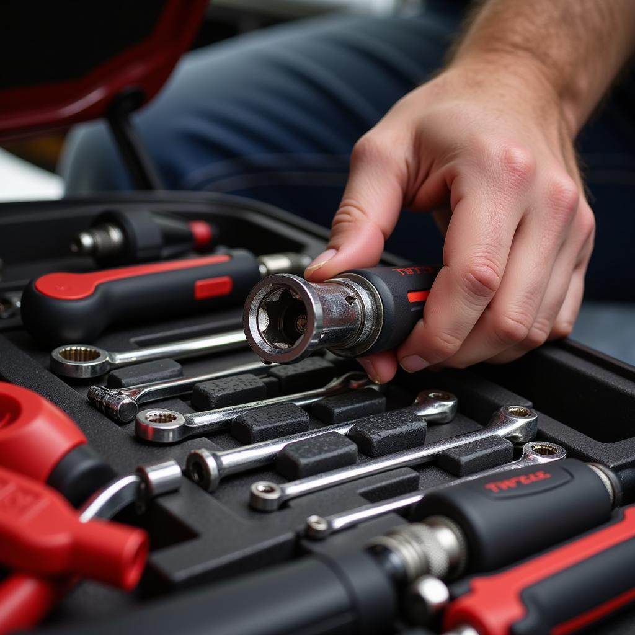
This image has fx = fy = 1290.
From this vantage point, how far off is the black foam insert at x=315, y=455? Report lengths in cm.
49.8
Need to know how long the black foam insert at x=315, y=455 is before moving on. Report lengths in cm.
3.2
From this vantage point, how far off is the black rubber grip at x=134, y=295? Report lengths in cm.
61.6
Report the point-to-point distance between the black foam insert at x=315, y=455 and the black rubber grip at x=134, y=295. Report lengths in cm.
16.0
